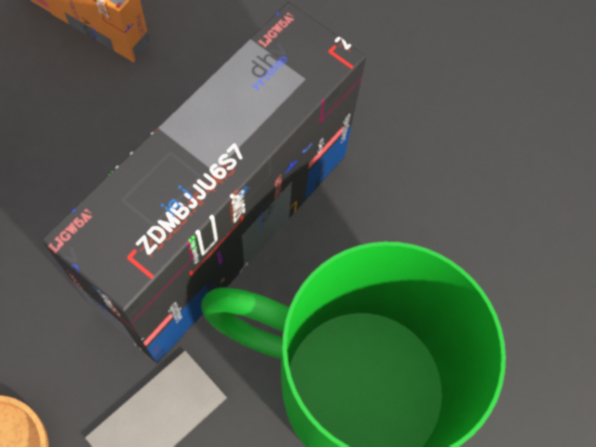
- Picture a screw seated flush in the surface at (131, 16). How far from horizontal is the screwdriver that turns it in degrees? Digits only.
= 0
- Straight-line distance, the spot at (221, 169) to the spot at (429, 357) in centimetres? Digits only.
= 14.8
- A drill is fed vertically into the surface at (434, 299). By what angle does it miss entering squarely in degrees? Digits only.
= 89
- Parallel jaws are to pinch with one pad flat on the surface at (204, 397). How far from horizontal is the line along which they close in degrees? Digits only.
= 90
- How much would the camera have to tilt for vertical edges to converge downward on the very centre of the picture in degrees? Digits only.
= 22
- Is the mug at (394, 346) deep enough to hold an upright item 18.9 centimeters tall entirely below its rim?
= No
